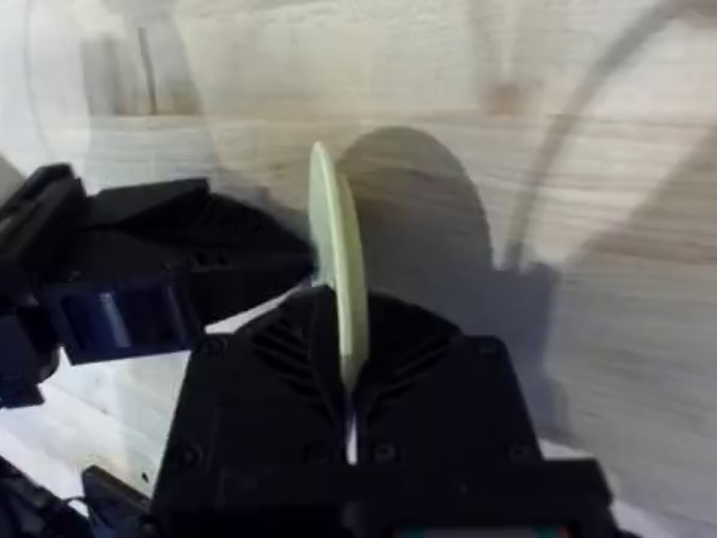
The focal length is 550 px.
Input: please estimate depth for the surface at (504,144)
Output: 200 mm
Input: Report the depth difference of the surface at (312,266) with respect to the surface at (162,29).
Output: -43 mm
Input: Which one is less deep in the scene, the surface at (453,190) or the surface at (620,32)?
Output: The surface at (620,32)
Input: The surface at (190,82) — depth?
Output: 280 mm
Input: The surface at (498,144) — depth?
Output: 201 mm
